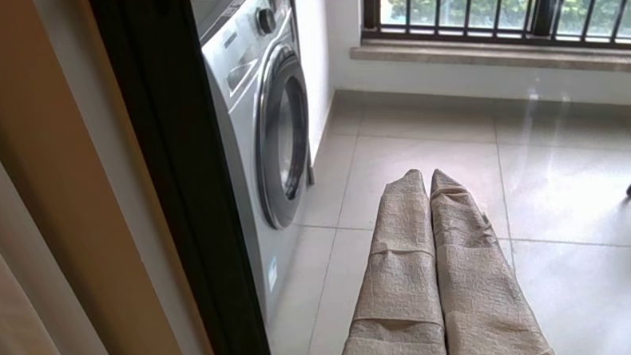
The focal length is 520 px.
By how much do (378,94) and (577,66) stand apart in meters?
0.805

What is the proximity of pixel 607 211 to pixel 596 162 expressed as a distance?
25.6 cm

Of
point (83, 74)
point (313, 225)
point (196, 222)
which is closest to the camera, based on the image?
point (83, 74)

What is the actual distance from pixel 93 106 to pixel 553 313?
1283 mm

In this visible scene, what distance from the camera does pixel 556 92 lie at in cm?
207.8

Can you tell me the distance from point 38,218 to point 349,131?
1.461 metres

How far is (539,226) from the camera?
1654 millimetres

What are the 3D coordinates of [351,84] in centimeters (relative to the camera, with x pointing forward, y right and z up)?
(224.2, 16.1, 38.1)

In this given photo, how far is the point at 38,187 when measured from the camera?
71.8 centimetres

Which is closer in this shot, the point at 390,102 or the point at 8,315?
the point at 8,315

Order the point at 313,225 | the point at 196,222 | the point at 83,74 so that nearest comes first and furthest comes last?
1. the point at 83,74
2. the point at 196,222
3. the point at 313,225

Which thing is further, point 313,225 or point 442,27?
point 442,27

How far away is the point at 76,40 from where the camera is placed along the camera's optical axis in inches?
24.89

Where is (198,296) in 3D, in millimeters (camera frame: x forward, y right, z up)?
(940, -202, -213)

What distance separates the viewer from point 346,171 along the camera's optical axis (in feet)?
6.286

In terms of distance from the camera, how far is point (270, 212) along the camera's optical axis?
1250 millimetres

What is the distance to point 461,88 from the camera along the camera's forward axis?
7.075ft

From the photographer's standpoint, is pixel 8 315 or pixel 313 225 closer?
pixel 8 315

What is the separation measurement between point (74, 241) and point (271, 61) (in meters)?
0.619

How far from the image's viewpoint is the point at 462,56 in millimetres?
2063

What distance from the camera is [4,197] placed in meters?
0.660

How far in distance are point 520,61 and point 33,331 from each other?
74.08 inches

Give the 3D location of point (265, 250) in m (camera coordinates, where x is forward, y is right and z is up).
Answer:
(1.279, -0.116, -0.182)
